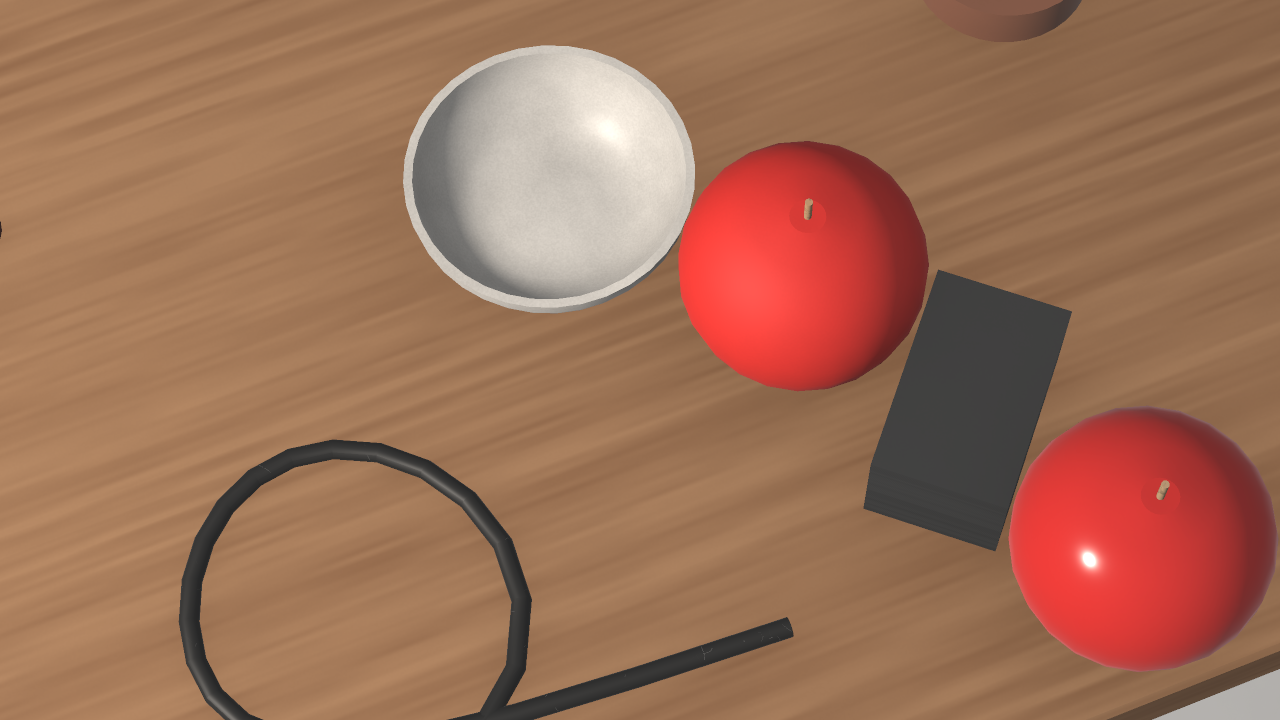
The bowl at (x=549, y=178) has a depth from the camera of one hundred five centimetres.
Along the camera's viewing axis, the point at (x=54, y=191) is one hundred six centimetres out.
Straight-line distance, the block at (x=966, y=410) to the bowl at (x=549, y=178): seventeen centimetres.
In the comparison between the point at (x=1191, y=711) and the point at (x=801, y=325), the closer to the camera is the point at (x=801, y=325).
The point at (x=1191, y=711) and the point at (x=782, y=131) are ninety-two centimetres apart.
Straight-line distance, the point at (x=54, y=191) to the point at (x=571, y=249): eighteen centimetres.
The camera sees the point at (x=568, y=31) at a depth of one hundred eight centimetres.
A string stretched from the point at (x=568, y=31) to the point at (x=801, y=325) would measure seventeen centimetres.
